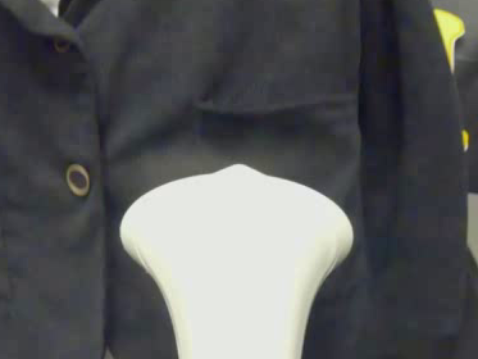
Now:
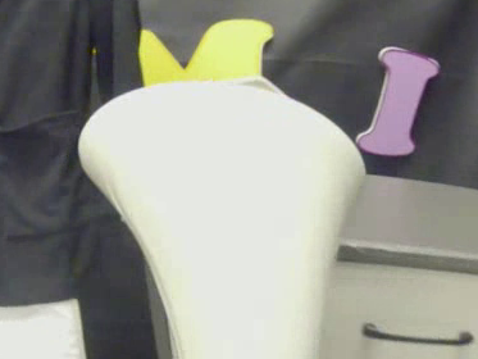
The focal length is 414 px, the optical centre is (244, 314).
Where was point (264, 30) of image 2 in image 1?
[456, 24]
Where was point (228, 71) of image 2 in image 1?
hidden
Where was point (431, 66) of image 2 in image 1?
out of view
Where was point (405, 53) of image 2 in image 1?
out of view
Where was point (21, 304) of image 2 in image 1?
out of view
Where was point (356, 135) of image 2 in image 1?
out of view
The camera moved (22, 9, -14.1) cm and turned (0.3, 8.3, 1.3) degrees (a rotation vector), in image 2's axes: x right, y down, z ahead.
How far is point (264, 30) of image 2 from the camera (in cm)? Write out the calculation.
In image 1: (456, 24)
Lens distortion: too large to triangulate
Estimated depth ≈ 61.6 cm
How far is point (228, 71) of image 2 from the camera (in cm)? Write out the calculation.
In image 1: hidden, so can't triangulate
Estimated depth ≈ 66.4 cm
